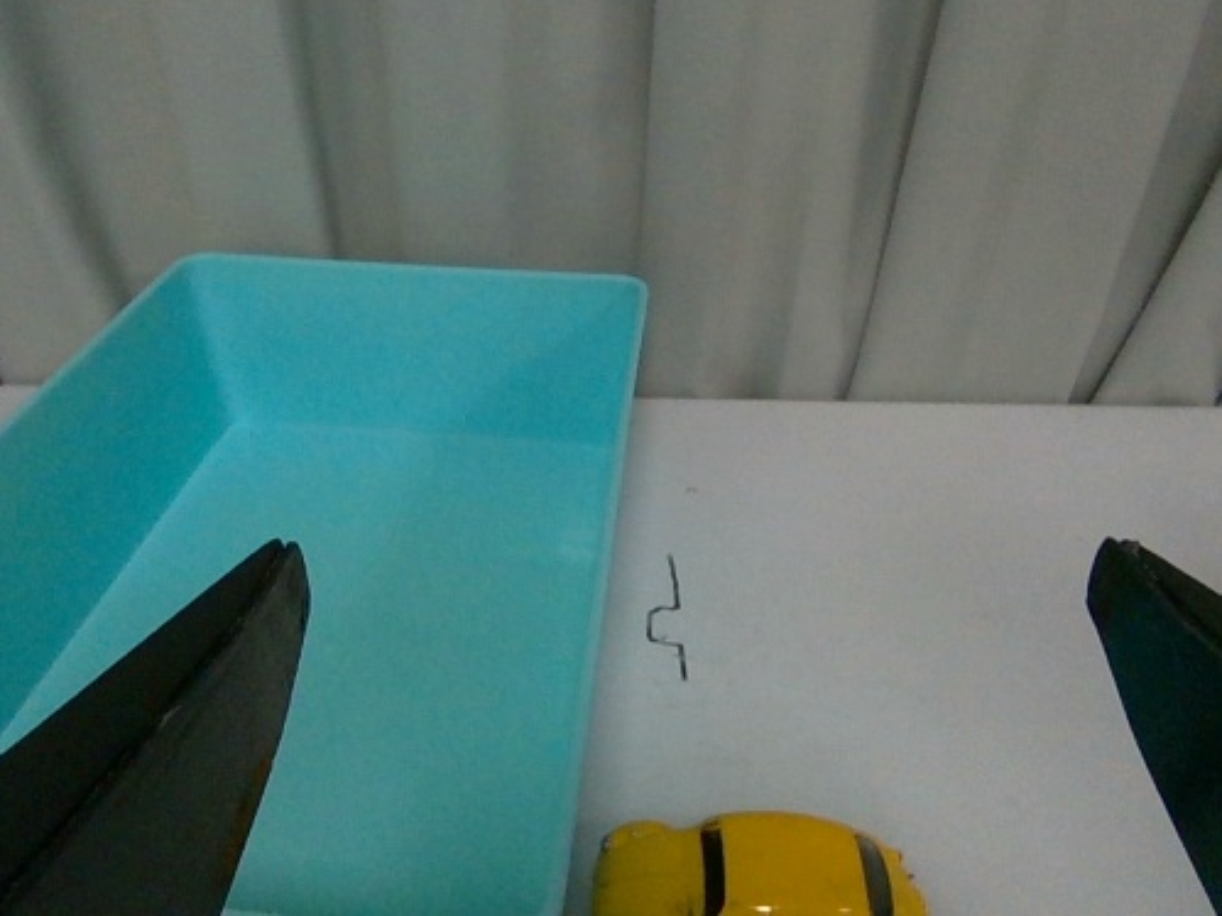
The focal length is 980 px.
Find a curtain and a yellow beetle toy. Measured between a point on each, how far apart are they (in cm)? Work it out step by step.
Curtain: pixel (792, 62), depth ≈ 45.8 cm
Yellow beetle toy: pixel (757, 868), depth ≈ 30.3 cm
Gap across the image ≈ 29.8 cm
Depth gap = 45.8 − 30.3 = 15.5 cm
Total distance = √(gap across the image² + depth gap²) = √(29.8² + 15.5²) = 33.6 cm
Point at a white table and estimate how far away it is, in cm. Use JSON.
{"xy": [990, 574], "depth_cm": 46.9}
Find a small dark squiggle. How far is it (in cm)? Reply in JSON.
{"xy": [674, 589], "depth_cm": 45.6}
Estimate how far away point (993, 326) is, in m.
0.550
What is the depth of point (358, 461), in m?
0.525
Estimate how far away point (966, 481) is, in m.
0.526
